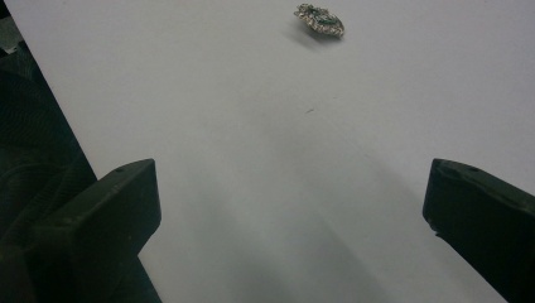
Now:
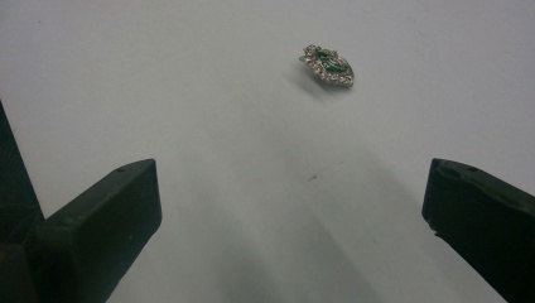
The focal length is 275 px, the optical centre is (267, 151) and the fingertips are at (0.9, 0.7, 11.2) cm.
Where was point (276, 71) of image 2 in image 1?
[274, 28]
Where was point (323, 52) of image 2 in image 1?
[315, 9]
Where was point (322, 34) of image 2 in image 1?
out of view
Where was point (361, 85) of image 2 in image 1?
[351, 36]
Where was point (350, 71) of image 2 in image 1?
[340, 24]
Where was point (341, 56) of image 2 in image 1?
[331, 12]
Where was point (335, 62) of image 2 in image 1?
[326, 16]
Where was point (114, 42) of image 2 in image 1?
[129, 15]
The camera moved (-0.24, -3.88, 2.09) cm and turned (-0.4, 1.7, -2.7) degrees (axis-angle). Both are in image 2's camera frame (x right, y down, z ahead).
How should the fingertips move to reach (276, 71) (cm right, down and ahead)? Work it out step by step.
In image 1: (274, 28)
Lens distortion: small
Without the rotation = (274, 28) rotated by (0.4, -1.7, 2.7) degrees = (272, 26)
Shift in y = 26 - 71 = -45 px
Pixels from centre = 26 - 151 = -125 px
Depth = (focal length * move down - pixels from centre * move ahead) / shift = (275 * (-3.88) - (-125) * 2.09) / (-45) = (-1067 - (-261.25)) / (-45) = -805.75 / (-45) = 17.9 cm
Right of the camera = (x - centre x) * depth / focal length = (276 - 267) * 17.9 / 275 = 0.6 cm
Down from the camera = (y - centre y) * depth / focal length = (71 - 151) * 17.9 / 275 = -5.2 cm
Offset = (right, down, depth) - fingertips = (0.6, -5.2, 17.9) - (0.9, 0.7, 11.2) = (-0.3, -5.9, 6.7) cm
If I closed now, would that point be between the fingertips? no
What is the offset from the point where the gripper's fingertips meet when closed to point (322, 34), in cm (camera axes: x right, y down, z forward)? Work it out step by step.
In image 1: out of view, so can't triangulate
Depth ≈ 20.1 cm
Right of the camera = (x - centre x) * depth / focal length = (322 - 267) * 20.1 / 275 = 4.0 cm
Down from the camera = (y - centre y) * depth / focal length = (34 - 151) * 20.1 / 275 = -8.6 cm
Offset = (right, down, depth) - fingertips = (4.0, -8.6, 20.1) - (0.9, 0.7, 11.2) = (3.1, -9.3, 8.9) cm
If I closed now, would that point be between the fingertips? no
